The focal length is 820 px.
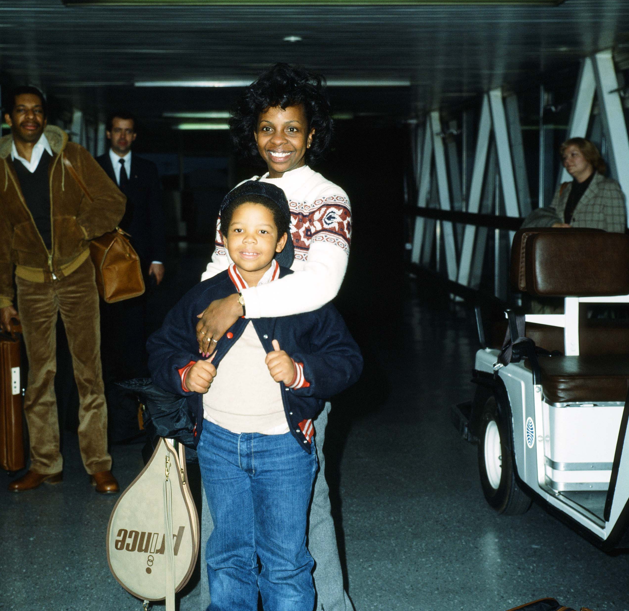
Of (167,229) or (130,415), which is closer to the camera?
(130,415)

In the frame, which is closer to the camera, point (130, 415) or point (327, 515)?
point (327, 515)

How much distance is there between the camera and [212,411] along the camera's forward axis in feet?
7.56

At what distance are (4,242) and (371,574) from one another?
2.40 metres

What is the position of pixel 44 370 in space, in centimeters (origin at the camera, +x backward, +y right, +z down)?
(-413, -138, 33)

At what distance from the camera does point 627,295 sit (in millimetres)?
3765

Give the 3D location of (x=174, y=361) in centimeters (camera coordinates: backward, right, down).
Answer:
(-221, -38, 15)

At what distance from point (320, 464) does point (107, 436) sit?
2519 millimetres

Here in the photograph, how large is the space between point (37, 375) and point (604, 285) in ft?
9.10

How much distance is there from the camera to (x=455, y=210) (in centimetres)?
1341

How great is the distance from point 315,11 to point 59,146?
3.11m

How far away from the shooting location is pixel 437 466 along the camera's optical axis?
15.4 ft

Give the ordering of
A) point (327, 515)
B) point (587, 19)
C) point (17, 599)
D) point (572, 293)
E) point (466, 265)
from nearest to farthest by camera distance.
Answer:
point (327, 515) < point (17, 599) < point (572, 293) < point (587, 19) < point (466, 265)

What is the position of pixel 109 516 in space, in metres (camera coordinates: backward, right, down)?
(-3.80, -0.96, 0.99)

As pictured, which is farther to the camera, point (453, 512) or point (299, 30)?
point (299, 30)

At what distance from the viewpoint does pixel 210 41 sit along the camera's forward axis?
764 cm

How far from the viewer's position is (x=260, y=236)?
84.8 inches

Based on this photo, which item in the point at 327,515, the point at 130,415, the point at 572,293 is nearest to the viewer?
the point at 327,515

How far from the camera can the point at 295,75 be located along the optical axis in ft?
7.75

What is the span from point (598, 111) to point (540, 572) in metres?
6.42

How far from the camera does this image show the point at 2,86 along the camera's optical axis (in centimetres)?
944

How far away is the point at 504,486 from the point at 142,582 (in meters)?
1.93

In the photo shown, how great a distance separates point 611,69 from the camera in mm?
8248
